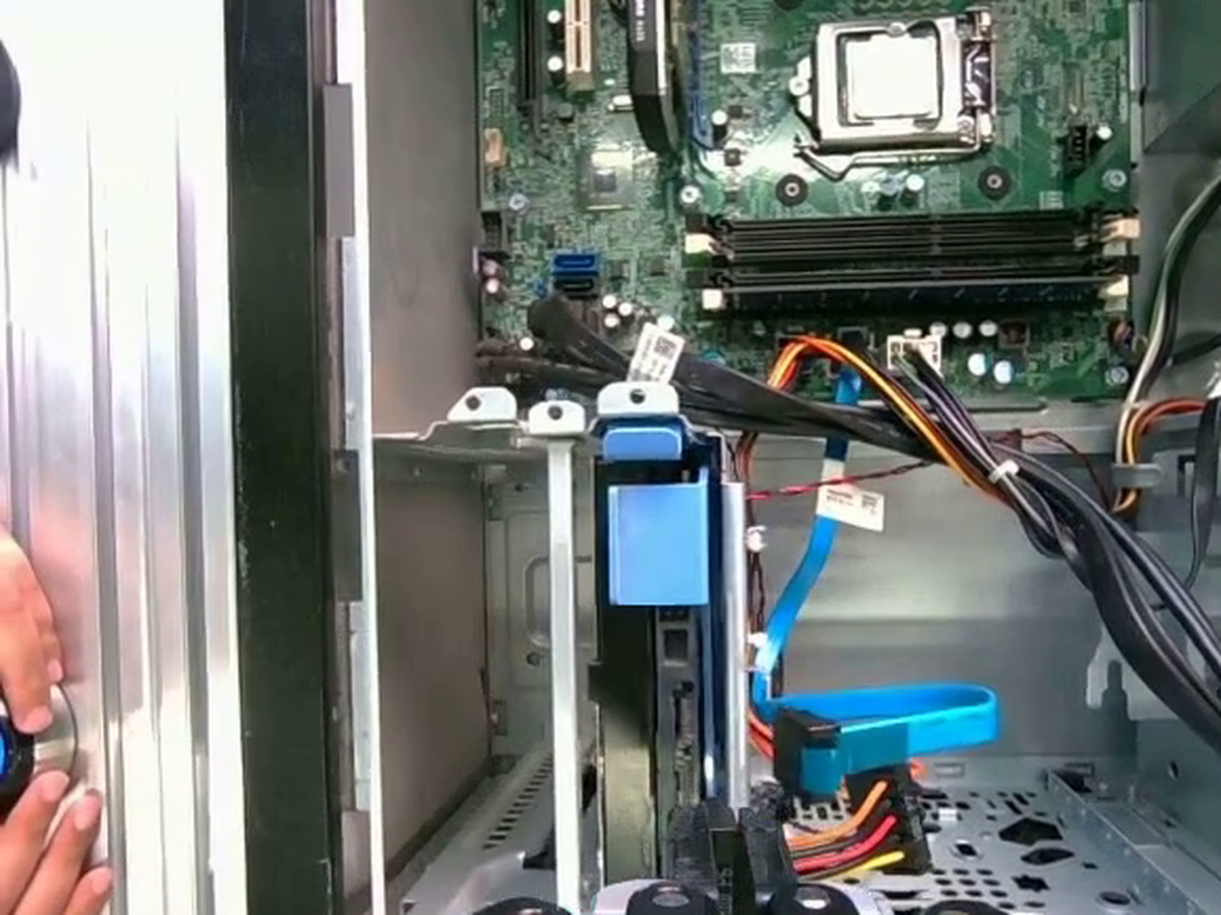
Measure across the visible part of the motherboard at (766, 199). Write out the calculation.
Actual span ≈ 24.2 cm
Endpoints: (481, 199), (1131, 199)
Apparent span = 1131 - 481 = 650 px
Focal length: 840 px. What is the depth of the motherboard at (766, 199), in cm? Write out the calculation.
Depth = focal length * actual span / apparent span = 840 * 24.2 / 650 = 31.3 cm
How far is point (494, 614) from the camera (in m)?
0.34
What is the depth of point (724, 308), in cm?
30.5
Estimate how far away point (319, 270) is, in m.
0.17
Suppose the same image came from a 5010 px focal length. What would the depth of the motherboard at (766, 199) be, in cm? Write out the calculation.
Depth = focal length * actual span / apparent span = 5010 * 24.2 / 650 = 186.5 cm
